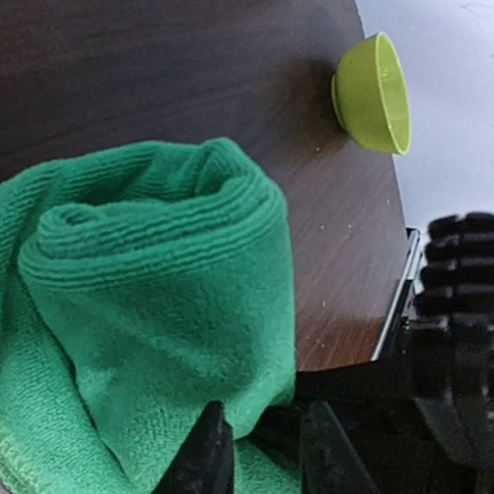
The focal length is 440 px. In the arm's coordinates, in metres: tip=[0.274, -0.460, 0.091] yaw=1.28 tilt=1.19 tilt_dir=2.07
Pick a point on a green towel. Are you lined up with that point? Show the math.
Green towel: at (101, 296)
Spot straight below the gripper: (170, 405)
Error right in the picture: about -0.026 m
Error up in the picture: about 0.029 m
Picture right, in the arm's axes = (cos(yaw), sin(yaw)) = (cos(1.28), sin(1.28)) = (0.287, 0.958)
Picture up, in the arm's axes = (-sin(yaw), cos(yaw)) = (-0.958, 0.287)
Move = error right * picture right + error up * picture up = -0.026 * (0.287, 0.958) + 0.029 * (-0.958, 0.287) = (-0.035, -0.017) m
Goal = tip + move = (0.274, -0.460) + (-0.035, -0.017) = (0.239, -0.477) m
Length of the move = sqrt((-0.035)^2 + (-0.017)^2) = 0.039 m
Lined up (within 0.02 m)? 0.039 >= 0.02, so no
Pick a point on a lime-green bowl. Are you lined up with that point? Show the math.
Lime-green bowl: at (367, 83)
Spot straight below the gripper: (170, 405)
Error right in the picture: about 0.210 m
Error up in the picture: about 0.207 m
Picture right, in the arm's axes = (cos(yaw), sin(yaw)) = (cos(1.28), sin(1.28)) = (0.287, 0.958)
Picture up, in the arm's axes = (-sin(yaw), cos(yaw)) = (-0.958, 0.287)
Move = error right * picture right + error up * picture up = 0.210 * (0.287, 0.958) + 0.207 * (-0.958, 0.287) = (-0.138, 0.261) m
Goal = tip + move = (0.274, -0.460) + (-0.138, 0.261) = (0.136, -0.199) m
Length of the move = sqrt((-0.138)^2 + 0.261^2) = 0.295 m
Lined up (within 0.02 m)? 0.295 >= 0.02, so no
